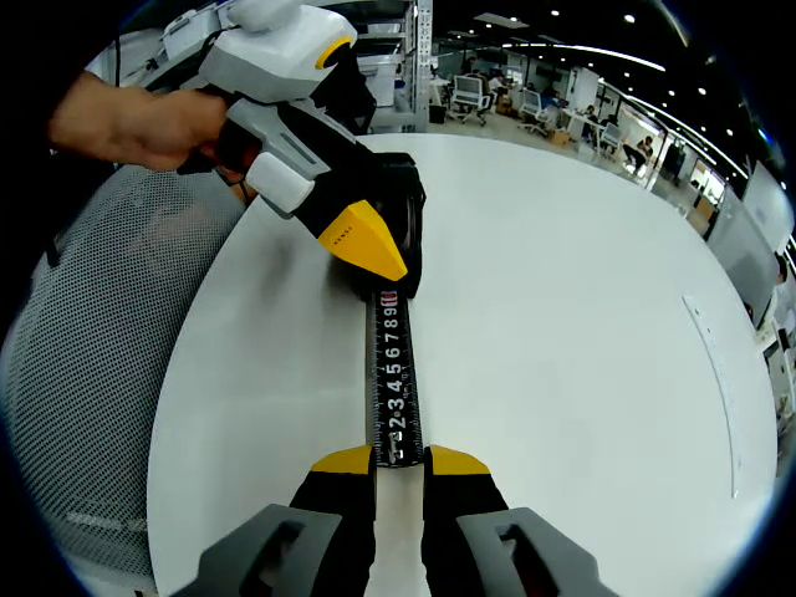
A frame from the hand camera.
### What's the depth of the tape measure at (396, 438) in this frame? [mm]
109 millimetres.

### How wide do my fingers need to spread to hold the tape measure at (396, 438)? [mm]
22 millimetres.

